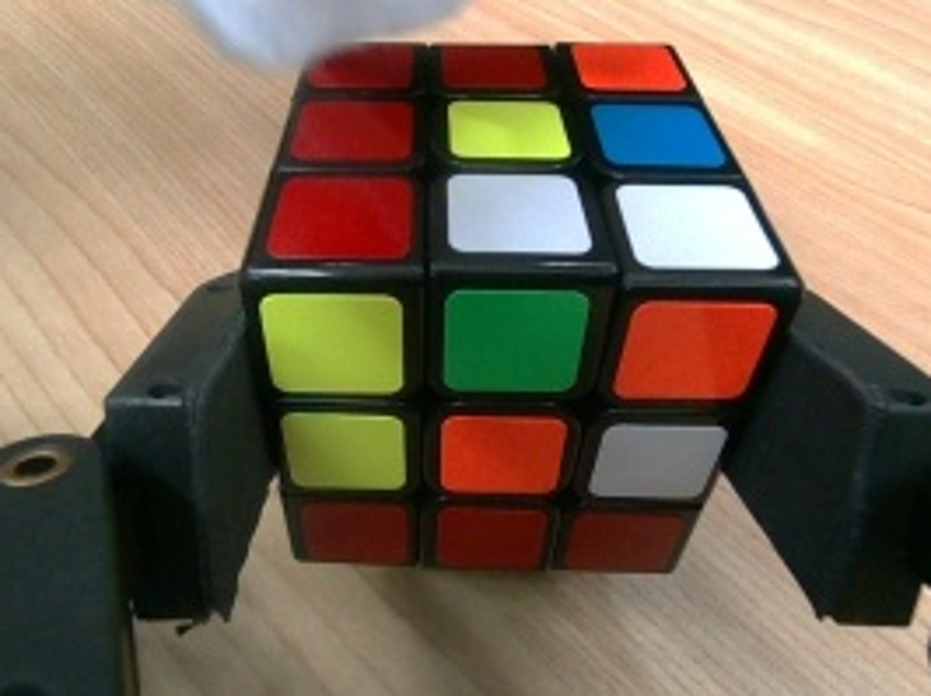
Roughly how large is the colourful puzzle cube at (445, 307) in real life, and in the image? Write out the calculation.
Actual span ~ 5.3 cm
Edge pixels: (246, 307), (792, 307)
Span in the image = 792 - 246 = 546 px
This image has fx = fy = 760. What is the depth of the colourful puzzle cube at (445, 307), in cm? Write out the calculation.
Depth = focal length * actual span / span in the image = 760 * 5.3 / 546 = 7.4 cm
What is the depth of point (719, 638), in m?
0.125
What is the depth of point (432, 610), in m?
0.128
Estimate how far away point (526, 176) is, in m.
0.080
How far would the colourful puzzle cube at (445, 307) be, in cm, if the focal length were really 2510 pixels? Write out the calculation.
Depth = focal length * actual span / span in the image = 2510 * 5.3 / 546 = 24.4 cm
